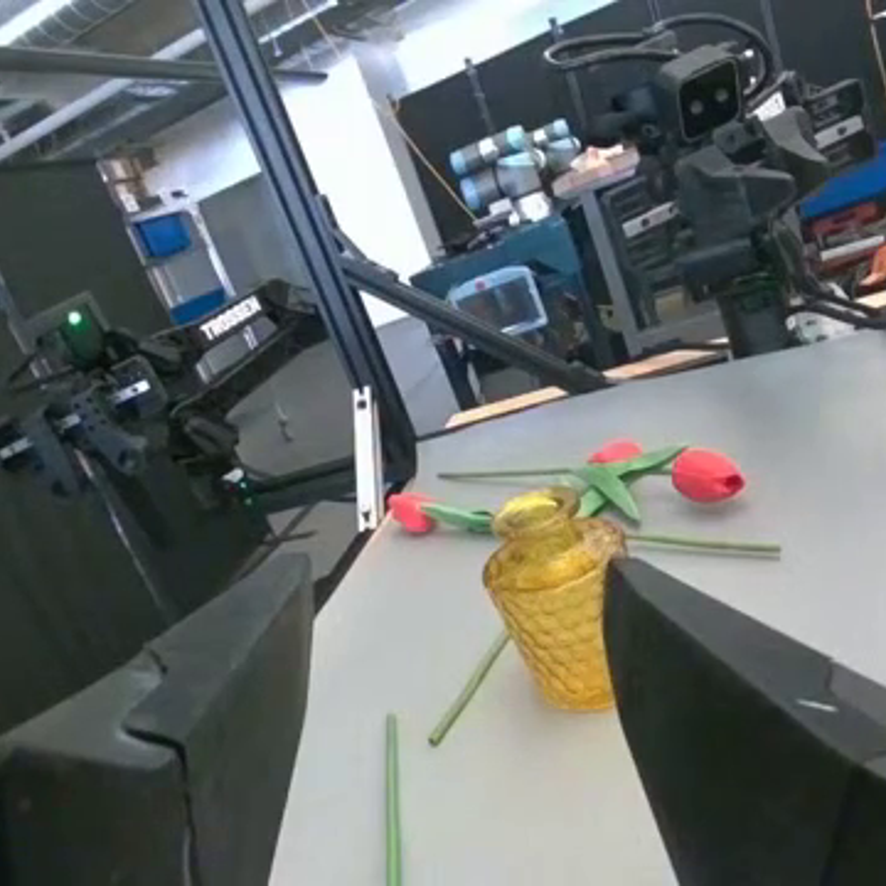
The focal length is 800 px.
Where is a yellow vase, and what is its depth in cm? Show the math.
Pixel: (557, 591)
Endpoints: (543, 696), (559, 487)
Apparent size = sqrt((559 - 543)^2 + (696 - 487)^2) = 210 px
Actual size: about 10.4 cm
Distance = focal length * actual size / apparent size = 800 * 10.4 / 210 = 39.6 cm
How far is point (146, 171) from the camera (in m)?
4.217
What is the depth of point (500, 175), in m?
2.627
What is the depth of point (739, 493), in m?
0.519
